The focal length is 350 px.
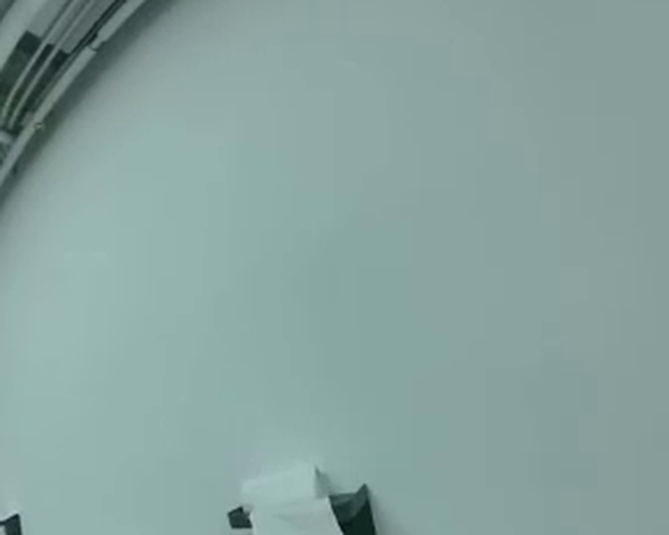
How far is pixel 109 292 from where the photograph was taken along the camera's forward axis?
69.2 cm

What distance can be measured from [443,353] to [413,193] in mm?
220

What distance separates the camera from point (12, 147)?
1027 mm

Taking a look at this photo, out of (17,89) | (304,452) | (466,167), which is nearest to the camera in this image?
(304,452)

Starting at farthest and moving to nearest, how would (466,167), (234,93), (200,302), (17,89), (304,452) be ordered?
(17,89)
(234,93)
(200,302)
(466,167)
(304,452)

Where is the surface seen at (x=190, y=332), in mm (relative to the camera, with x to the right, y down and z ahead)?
(-248, 109, 579)

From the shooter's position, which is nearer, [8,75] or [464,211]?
[464,211]

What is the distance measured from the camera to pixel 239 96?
718 mm

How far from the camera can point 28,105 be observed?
1076 mm

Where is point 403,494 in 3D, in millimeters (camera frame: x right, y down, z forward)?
(106, 270, 399)

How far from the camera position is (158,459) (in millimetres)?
513

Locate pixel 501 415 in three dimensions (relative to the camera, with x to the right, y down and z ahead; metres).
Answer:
(0.205, 0.158, 0.404)

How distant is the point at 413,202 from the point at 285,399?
0.329 m

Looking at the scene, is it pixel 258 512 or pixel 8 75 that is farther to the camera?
pixel 8 75

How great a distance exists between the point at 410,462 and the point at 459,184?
364 mm

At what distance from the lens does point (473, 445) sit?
400 mm

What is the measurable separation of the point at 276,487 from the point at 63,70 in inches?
57.74

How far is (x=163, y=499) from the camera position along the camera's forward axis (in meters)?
0.482

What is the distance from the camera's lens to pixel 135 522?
1.570ft

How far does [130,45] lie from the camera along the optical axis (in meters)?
1.013

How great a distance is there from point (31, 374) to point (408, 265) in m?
1.044

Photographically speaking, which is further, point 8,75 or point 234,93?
point 8,75

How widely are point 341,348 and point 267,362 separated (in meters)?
0.116
